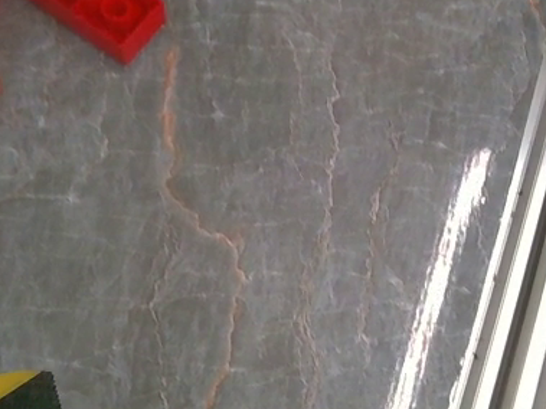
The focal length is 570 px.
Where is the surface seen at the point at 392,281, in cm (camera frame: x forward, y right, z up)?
(27.8, 6.0, -3.8)

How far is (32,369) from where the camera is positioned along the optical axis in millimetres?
252

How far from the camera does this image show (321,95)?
11.61 inches

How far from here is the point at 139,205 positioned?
0.894 ft

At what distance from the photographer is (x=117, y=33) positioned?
27.3 cm

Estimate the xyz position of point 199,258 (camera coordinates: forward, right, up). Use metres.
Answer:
(0.270, -0.034, -0.025)

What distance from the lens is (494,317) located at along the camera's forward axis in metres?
0.281

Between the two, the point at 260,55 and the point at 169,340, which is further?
the point at 260,55

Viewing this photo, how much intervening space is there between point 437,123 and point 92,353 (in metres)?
0.204

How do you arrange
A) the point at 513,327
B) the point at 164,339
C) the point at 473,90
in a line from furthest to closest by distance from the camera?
1. the point at 473,90
2. the point at 513,327
3. the point at 164,339

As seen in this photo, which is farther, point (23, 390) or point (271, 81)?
point (271, 81)

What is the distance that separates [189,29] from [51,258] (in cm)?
13.1

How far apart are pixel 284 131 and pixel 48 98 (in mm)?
114

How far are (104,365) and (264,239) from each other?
0.089 m

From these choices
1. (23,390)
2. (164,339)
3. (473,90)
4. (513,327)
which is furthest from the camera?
(473,90)

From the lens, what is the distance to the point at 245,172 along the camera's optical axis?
0.281m

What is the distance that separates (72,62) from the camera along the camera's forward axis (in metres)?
0.283

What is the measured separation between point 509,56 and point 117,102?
0.217 meters

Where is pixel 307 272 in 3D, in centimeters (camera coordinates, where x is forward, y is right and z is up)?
(27.5, 1.7, -3.3)

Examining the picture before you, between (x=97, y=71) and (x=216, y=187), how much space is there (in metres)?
0.082

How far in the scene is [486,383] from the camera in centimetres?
27.4

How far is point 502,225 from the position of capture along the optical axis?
29.2 centimetres

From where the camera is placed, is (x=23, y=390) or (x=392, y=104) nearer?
(x=23, y=390)
